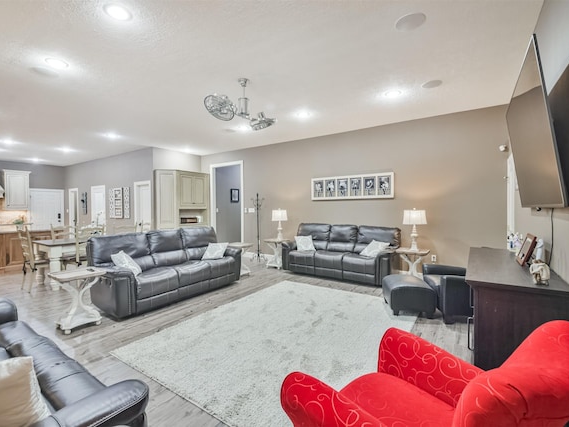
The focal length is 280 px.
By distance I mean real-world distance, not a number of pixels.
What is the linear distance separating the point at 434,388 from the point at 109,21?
332 cm

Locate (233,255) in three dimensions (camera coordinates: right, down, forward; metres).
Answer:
(-0.87, 0.71, 4.67)

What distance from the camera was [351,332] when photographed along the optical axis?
286 cm

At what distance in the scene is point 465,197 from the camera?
4.63 m

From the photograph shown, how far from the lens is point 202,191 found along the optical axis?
769 cm

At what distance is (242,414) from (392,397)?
1003mm

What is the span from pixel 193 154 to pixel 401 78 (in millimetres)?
6028

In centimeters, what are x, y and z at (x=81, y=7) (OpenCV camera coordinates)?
(-155, -157, 207)

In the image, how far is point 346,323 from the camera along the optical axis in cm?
308

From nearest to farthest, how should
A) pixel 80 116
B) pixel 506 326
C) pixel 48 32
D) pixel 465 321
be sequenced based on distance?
pixel 506 326
pixel 48 32
pixel 465 321
pixel 80 116

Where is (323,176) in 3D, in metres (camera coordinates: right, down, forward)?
(0.85, -0.81, 6.10)

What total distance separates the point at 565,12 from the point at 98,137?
23.4ft

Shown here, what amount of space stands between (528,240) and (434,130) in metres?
3.16

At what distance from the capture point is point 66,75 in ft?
10.2

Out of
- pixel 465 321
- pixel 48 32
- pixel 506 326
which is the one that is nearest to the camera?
pixel 506 326

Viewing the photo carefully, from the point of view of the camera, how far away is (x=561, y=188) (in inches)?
60.2

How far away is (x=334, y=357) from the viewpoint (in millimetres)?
2390

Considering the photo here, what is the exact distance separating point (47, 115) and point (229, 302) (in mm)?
4317

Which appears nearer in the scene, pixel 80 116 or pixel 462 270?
pixel 462 270

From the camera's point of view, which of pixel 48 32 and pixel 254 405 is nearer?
pixel 254 405

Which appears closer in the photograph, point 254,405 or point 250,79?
point 254,405

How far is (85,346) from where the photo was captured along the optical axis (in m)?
2.57

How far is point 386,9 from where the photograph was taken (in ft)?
7.24
